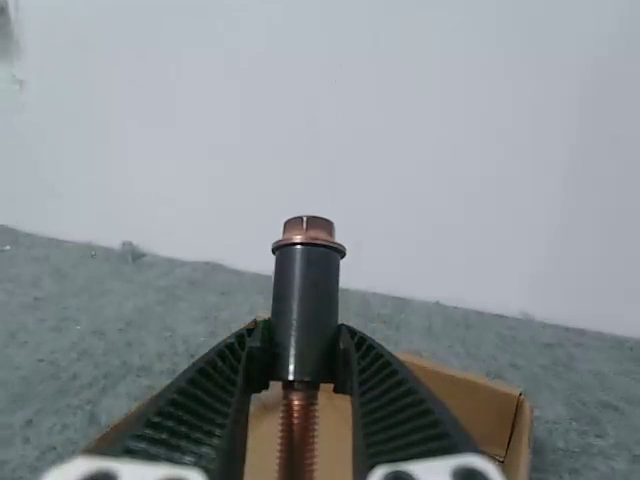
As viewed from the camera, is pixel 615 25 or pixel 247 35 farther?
pixel 247 35

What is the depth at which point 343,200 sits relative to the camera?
1.393 ft

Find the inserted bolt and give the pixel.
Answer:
(309, 229)

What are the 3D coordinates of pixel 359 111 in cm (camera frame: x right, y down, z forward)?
(2.6, -11.3, 39.4)

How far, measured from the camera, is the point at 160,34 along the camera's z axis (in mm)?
438

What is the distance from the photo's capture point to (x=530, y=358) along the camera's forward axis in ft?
1.106

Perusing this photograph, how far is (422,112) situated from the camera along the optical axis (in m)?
0.376

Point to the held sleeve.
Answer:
(305,290)

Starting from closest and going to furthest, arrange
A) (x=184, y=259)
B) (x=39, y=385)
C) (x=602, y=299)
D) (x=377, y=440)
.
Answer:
(x=377, y=440), (x=39, y=385), (x=602, y=299), (x=184, y=259)

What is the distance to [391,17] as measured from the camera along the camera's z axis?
1.187ft

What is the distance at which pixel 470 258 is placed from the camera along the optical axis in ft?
1.314

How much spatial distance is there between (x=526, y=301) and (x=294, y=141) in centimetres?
25.4

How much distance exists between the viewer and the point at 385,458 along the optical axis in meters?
0.077

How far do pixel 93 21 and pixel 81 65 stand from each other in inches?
1.90

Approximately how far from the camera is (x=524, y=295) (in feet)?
1.295

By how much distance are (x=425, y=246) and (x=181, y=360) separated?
22.7 cm

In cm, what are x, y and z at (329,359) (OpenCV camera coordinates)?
(0.0, 3.1, 11.6)

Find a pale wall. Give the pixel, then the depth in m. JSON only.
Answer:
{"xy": [399, 120], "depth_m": 0.384}

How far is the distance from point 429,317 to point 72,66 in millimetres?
451

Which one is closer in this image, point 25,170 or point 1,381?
point 1,381
